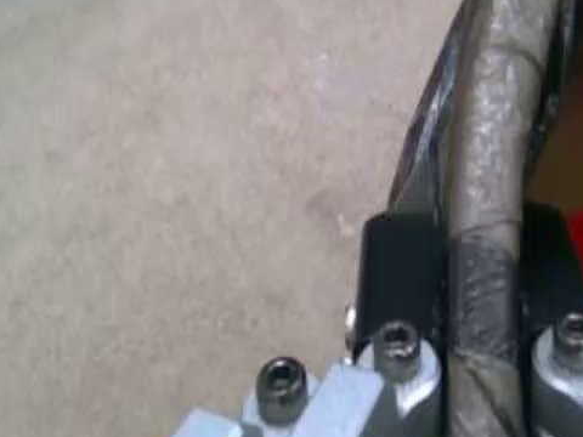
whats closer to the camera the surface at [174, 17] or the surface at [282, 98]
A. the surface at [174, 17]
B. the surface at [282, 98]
B. the surface at [282, 98]
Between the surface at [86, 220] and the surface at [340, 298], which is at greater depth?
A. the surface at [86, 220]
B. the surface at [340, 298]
A. the surface at [86, 220]
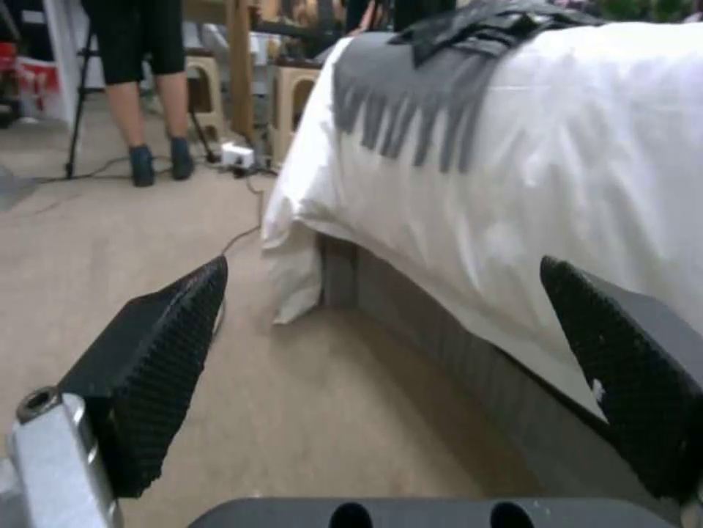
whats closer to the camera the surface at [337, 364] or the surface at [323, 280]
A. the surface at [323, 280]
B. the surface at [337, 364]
B. the surface at [337, 364]
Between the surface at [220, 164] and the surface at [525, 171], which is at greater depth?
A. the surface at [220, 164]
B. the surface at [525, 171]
A. the surface at [220, 164]
